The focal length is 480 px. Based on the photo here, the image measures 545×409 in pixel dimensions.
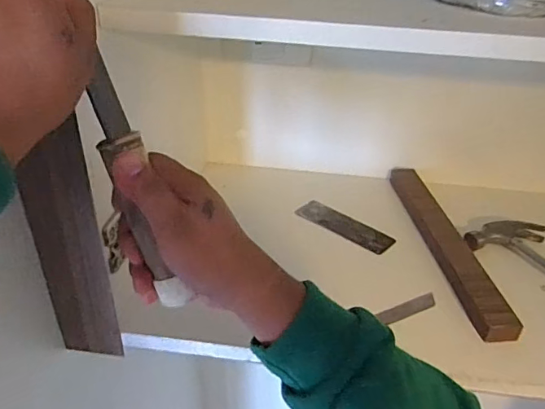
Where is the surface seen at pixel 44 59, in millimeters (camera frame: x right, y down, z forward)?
(-117, -74, 251)

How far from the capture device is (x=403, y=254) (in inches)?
22.48

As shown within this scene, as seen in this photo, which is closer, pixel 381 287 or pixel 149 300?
pixel 149 300

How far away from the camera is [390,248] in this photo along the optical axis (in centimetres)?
57.9

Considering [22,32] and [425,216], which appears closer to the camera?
[22,32]

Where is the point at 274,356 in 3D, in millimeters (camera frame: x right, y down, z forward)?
(1, 107, 340)

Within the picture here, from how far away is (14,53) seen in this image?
0.246 meters

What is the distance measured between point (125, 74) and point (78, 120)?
286 mm

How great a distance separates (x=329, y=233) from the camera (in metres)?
0.598

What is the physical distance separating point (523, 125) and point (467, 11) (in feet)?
1.588

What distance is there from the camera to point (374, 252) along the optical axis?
571 mm

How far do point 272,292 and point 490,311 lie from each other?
10.42 inches

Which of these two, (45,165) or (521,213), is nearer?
(45,165)

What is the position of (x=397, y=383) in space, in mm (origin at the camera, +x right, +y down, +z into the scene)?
(88, 126, 336)

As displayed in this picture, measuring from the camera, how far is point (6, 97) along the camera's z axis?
247 mm

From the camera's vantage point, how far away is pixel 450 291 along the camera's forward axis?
0.515m

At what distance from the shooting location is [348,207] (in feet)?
2.168

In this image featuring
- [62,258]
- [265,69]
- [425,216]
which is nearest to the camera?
[62,258]

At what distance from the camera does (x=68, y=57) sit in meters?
0.262

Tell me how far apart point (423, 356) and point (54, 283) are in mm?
351

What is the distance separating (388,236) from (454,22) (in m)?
0.264

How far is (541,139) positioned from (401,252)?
0.418 metres

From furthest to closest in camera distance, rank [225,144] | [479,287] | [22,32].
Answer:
1. [225,144]
2. [479,287]
3. [22,32]
